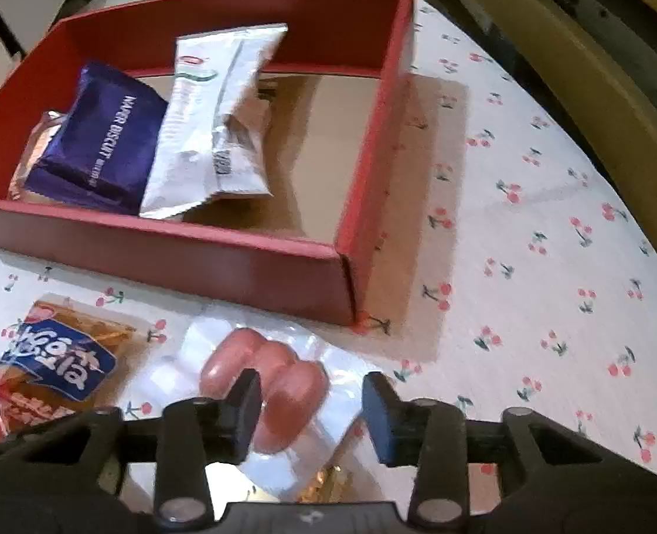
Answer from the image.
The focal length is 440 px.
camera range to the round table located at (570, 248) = 21.5cm.
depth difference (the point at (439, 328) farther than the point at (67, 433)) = 13.2cm.
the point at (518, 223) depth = 22.5cm.
